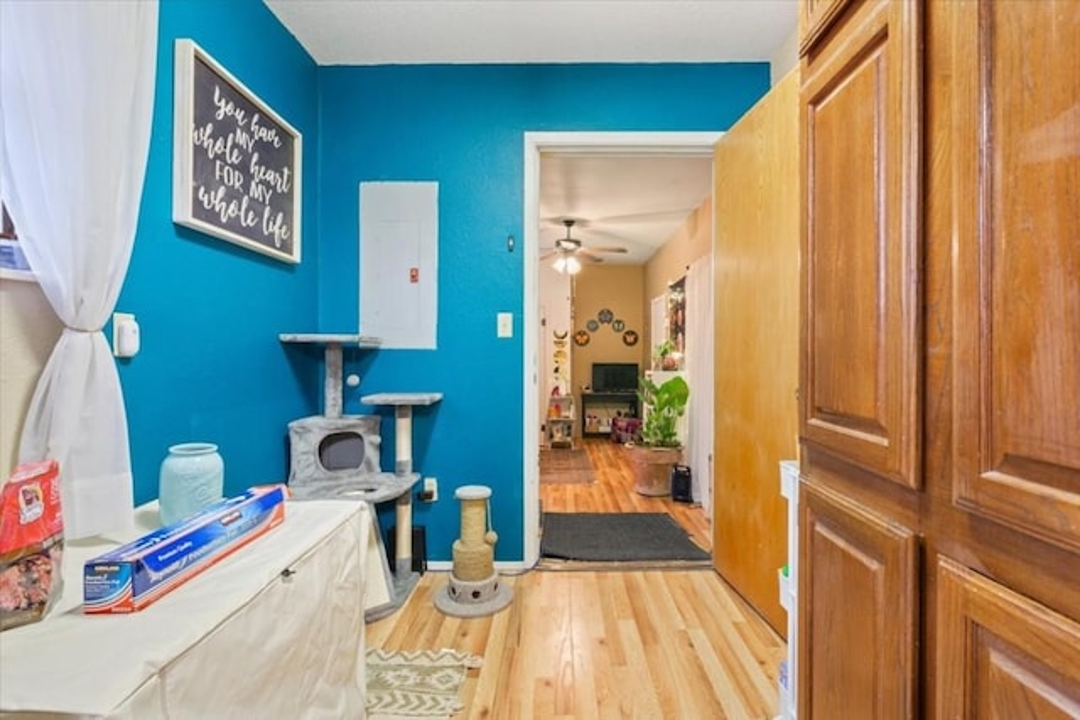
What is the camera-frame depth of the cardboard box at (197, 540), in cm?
87.8
